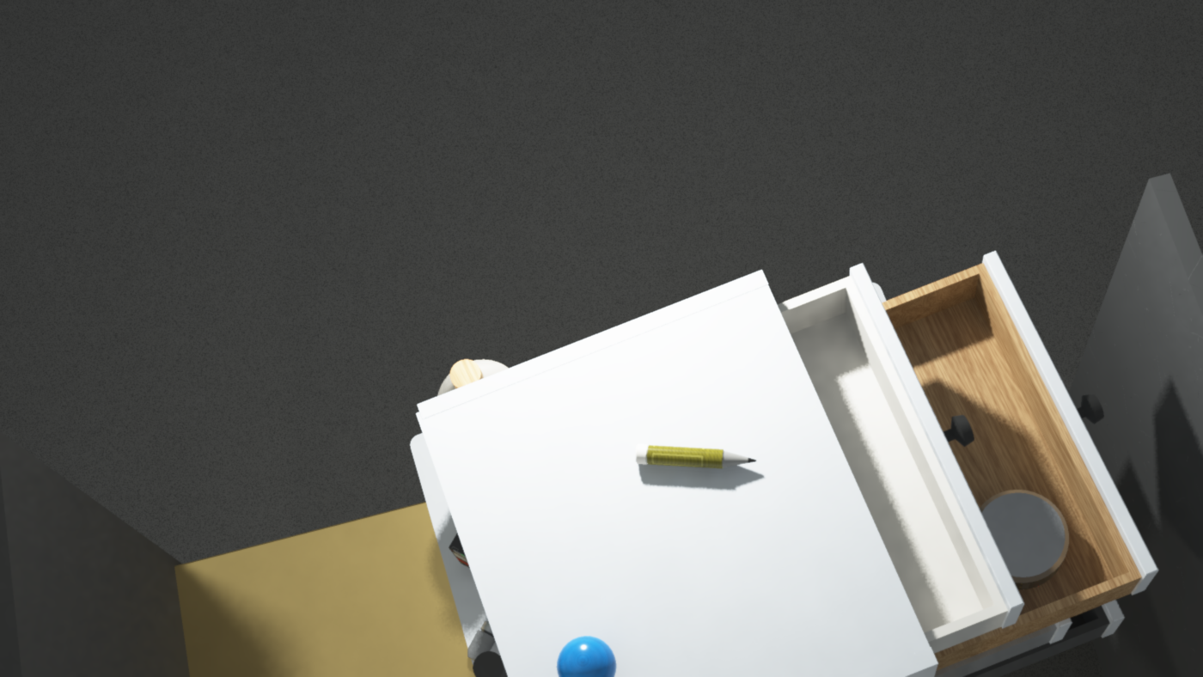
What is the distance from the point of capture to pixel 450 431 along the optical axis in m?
1.52

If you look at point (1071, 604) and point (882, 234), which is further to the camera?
point (882, 234)

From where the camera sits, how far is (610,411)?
1513 millimetres

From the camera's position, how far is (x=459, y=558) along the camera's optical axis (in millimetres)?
1941

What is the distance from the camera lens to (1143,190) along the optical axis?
8.844 feet

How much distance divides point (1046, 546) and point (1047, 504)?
0.04 meters

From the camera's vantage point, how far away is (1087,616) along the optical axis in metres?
1.75

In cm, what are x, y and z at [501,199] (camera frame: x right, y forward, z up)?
(-15.7, 281.7, 21.8)

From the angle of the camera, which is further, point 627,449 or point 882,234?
point 882,234

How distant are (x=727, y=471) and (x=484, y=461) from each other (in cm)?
20.5

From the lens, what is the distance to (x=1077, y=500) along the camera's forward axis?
63.64 inches

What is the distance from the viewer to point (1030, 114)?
2.76 m

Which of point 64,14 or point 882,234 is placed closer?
point 882,234

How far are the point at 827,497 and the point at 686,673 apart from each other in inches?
7.21

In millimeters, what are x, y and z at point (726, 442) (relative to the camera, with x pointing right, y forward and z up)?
(104, 1491, -86)

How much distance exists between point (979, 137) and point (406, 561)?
1242 mm

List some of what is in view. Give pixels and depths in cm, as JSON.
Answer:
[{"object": "marker", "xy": [687, 456], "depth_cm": 147.4}, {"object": "can", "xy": [1027, 535], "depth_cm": 158.2}]

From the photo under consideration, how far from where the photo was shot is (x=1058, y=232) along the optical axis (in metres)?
2.69
